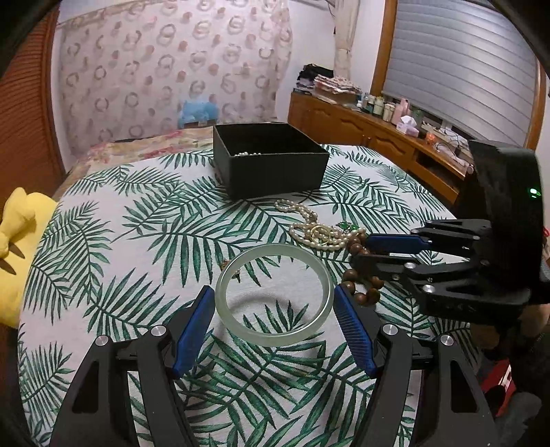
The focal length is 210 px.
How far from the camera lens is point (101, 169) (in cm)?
78.6

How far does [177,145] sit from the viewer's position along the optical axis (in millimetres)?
1048

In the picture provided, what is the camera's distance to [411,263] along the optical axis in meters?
0.129

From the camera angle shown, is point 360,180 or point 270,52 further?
point 270,52

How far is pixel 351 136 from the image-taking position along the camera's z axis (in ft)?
4.715

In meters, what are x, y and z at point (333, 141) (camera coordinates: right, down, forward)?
(0.499, -0.783, 1.623)

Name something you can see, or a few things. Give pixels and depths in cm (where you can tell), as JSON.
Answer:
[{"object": "leaf-print tabletop", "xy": [138, 241], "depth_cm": 18.2}, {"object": "pale jade bangle", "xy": [274, 294]}]

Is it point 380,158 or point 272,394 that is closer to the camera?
point 272,394

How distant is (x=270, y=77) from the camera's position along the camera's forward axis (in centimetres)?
169.4

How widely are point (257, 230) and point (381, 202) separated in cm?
20.0

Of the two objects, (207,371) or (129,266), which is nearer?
(207,371)

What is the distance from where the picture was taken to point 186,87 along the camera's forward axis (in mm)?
1490

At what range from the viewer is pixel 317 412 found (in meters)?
0.102

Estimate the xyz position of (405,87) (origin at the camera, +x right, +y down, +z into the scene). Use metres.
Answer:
(1.121, -1.256, 1.217)

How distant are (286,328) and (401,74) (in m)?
2.099

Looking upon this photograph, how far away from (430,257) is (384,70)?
2037mm

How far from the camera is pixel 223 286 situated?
12.8cm

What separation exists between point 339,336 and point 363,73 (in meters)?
2.249
